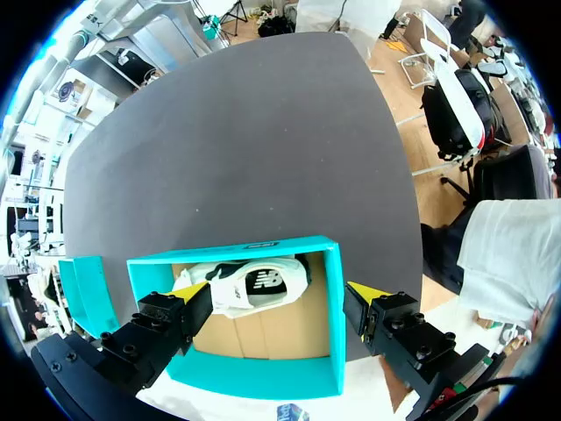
The distance from the camera to the spot at pixel (172,281) is 0.382 m.
In this image, the depth of the spot at pixel (273,128) is roughly 0.382 m.
For the spot at pixel (302,342) versus the spot at pixel (163,252), the deeper object is the spot at pixel (163,252).
